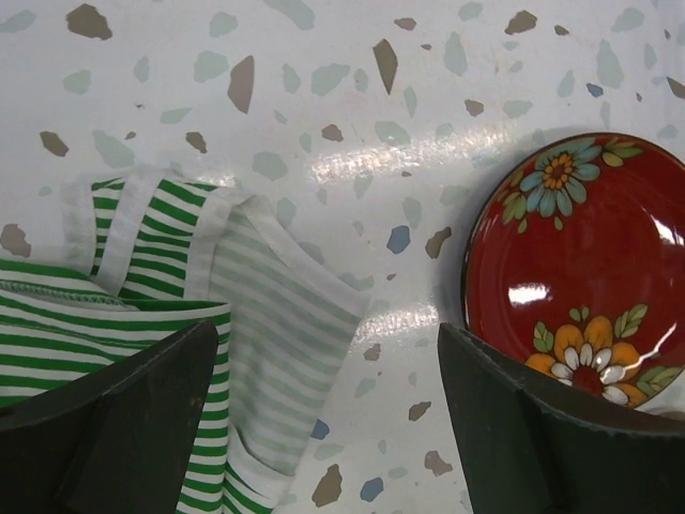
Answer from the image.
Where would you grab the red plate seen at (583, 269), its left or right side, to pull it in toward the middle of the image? left
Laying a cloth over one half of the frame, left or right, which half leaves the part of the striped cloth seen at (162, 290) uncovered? right
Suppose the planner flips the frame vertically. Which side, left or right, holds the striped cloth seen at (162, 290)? left
